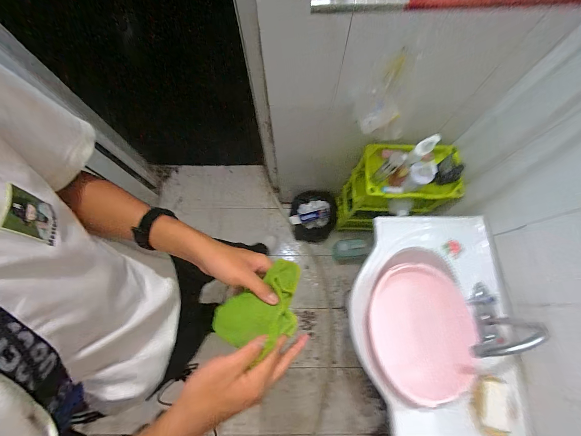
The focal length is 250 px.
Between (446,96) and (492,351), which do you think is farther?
(446,96)

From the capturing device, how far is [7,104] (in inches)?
9.38

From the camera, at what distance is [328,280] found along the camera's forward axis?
1.468 meters

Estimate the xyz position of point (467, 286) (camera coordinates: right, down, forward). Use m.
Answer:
(0.526, 0.205, 0.753)

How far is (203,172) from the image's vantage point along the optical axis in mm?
1659

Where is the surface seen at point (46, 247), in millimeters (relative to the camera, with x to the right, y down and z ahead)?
(-233, 28, 241)

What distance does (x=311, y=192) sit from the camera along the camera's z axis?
1434mm

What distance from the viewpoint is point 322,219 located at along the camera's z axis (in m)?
1.400

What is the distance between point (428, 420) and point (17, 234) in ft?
2.991

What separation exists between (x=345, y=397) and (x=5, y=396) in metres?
1.461

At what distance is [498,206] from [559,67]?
35.5 centimetres

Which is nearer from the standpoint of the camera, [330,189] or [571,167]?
[571,167]

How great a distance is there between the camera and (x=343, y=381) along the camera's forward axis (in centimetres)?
133.7

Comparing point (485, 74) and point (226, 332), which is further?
point (485, 74)

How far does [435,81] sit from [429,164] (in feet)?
0.784

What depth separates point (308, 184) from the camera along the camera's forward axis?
1415mm

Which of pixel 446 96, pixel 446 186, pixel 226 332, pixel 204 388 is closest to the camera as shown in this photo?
pixel 204 388

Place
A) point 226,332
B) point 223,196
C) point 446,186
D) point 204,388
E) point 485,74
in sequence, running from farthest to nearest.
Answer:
point 223,196
point 446,186
point 485,74
point 226,332
point 204,388

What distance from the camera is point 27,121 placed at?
25.8cm

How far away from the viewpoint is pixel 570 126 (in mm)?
565

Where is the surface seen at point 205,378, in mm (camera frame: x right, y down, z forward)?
(-93, 176, 277)

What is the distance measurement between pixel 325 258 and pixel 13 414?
4.471ft

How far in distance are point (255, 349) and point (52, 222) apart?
9.77 inches
